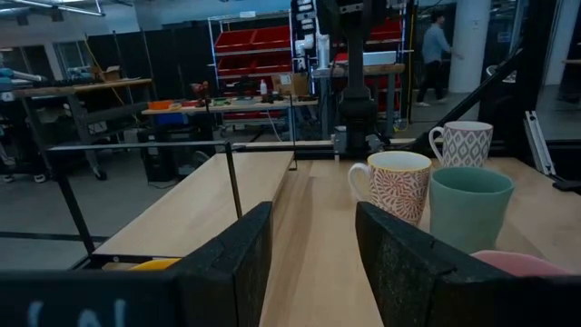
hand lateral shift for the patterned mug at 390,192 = 0.12 m right.
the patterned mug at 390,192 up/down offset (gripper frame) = 0.11 m down.
